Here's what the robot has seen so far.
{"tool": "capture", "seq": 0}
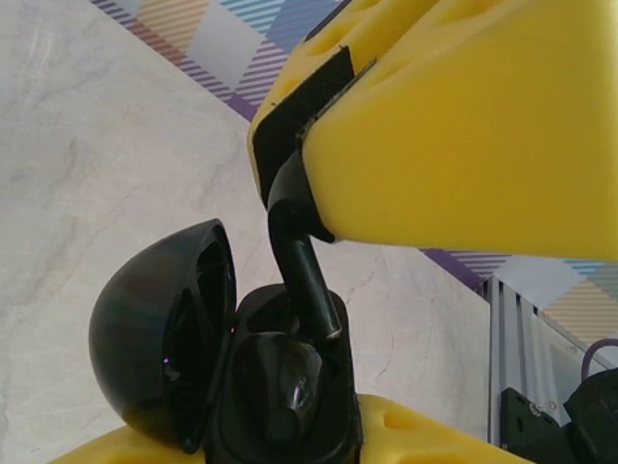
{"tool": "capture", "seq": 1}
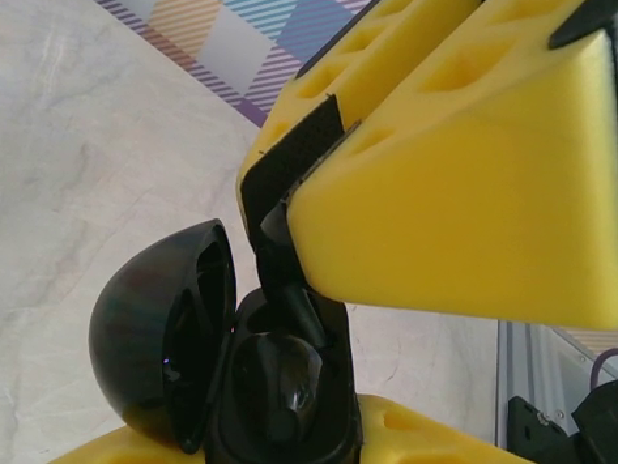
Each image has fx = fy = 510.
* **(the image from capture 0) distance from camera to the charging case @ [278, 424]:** 62 millimetres.
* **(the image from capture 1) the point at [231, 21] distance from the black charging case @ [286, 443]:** 698 millimetres.
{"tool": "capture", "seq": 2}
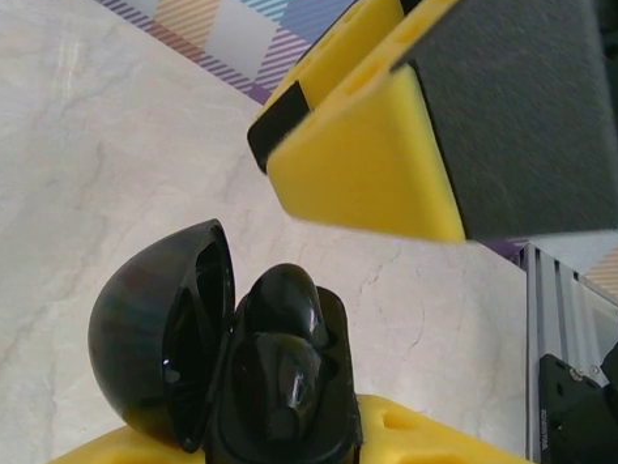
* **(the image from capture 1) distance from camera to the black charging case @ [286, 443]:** 67 millimetres.
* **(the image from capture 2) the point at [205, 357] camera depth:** 76 millimetres.
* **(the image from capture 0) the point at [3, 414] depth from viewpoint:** 263 millimetres.
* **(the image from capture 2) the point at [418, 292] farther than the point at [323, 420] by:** 456 millimetres.
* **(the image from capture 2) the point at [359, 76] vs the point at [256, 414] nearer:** The point at [256, 414].
